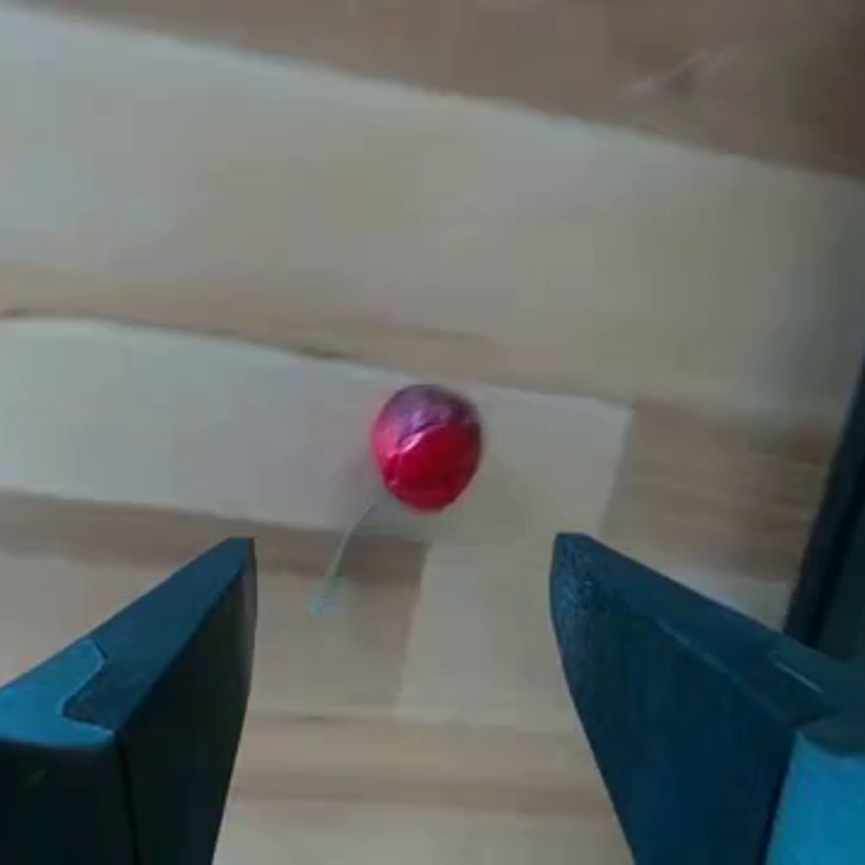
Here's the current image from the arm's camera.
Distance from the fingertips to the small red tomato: 0.05 metres.
